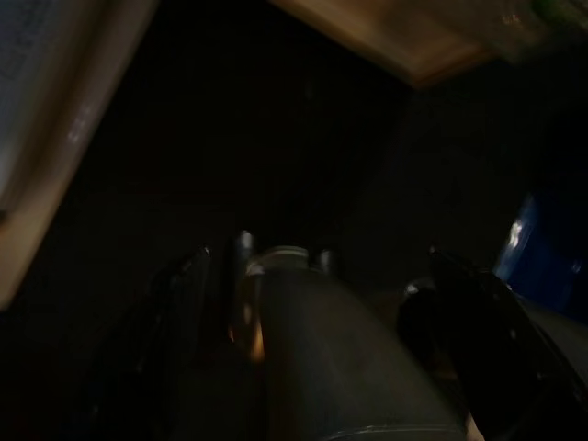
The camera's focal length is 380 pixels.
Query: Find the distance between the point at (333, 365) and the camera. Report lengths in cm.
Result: Relative to the camera, the point at (333, 365) sits at a depth of 14.8 cm.
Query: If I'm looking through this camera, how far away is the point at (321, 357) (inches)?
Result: Relative to the camera, the point at (321, 357) sits at a depth of 6.1 in.
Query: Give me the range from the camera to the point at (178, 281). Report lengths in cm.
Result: Seen from the camera, the point at (178, 281) lies at a depth of 8.6 cm.
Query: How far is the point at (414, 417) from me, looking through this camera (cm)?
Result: The point at (414, 417) is at a depth of 12.5 cm.
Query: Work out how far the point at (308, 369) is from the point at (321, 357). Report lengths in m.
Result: The actual distance between the point at (308, 369) and the point at (321, 357) is close to 0.008 m.
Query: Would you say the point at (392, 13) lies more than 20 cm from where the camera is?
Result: yes
